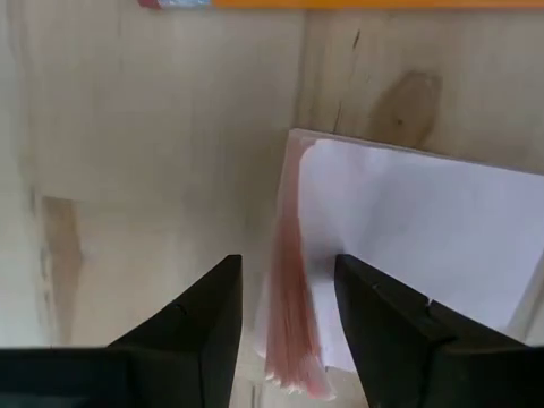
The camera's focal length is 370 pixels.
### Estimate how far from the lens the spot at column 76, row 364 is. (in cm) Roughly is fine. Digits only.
3

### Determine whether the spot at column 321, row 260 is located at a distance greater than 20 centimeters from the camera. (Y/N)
N

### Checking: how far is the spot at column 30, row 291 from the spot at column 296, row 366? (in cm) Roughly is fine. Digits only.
10

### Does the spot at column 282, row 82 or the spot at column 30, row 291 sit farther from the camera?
spot at column 30, row 291

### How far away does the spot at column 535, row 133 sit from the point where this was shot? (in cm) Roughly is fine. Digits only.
10

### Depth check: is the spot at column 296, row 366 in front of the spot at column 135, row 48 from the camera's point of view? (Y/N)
N

